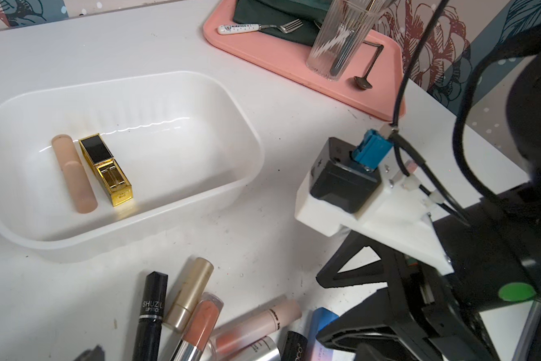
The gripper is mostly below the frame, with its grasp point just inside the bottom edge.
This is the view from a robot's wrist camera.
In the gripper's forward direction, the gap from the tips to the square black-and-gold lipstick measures 21.1 cm.
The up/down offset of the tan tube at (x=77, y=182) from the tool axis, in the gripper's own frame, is 2.0 cm down.
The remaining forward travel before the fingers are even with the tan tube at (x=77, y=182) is 19.5 cm.
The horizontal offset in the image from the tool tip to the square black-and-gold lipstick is 13.0 cm left.
